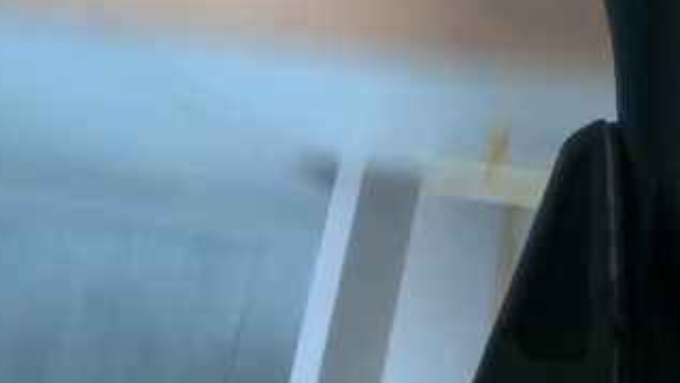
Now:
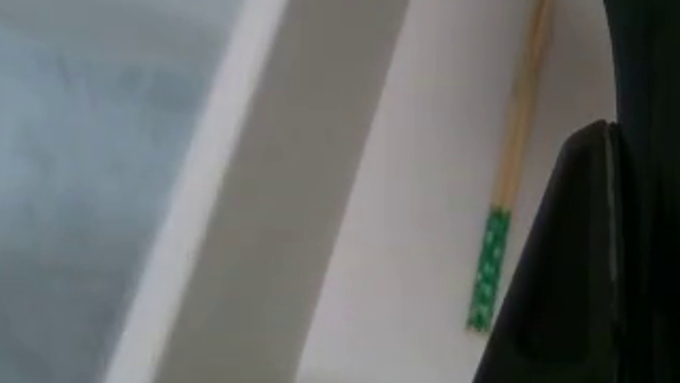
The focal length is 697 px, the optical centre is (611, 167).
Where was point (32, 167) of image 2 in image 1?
[96, 321]
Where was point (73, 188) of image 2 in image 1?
[132, 336]
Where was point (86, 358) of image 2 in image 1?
out of view
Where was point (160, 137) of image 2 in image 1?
[202, 284]
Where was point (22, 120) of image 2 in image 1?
[83, 281]
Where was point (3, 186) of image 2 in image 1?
[72, 340]
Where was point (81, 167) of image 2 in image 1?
[137, 317]
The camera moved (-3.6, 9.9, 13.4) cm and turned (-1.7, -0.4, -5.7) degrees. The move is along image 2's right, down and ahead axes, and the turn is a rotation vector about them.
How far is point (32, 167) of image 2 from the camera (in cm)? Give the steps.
Match in image 1: (96, 321)
Lens distortion: small
Corrected for the turn = (96, 321) rotated by (1.7, 0.4, 5.7) degrees = (94, 248)
Disparity in y = 248 - 167 = 81 px
Pixels from centre = 248 - 167 = 81 px
Depth = (focal length × move down - pixels from centre × move ahead) / disparity = (697 × 9.9 - 81 × 13.4) / 81 = (6900.3 - 1085.4) / 81 = 5814.9 / 81 = 71.8 cm
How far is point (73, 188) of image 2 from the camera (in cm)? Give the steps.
Match in image 1: (132, 336)
Lens distortion: small
Corrected for the turn = (132, 336) rotated by (1.7, 0.4, 5.7) degrees = (129, 266)
Disparity in y = 266 - 188 = 78 px
Pixels from centre = 266 - 167 = 99 px
Depth = (focal length × move down - pixels from centre × move ahead) / disparity = (697 × 9.9 - 99 × 13.4) / 78 = (6900.3 - 1326.6) / 78 = 5573.7 / 78 = 71.5 cm
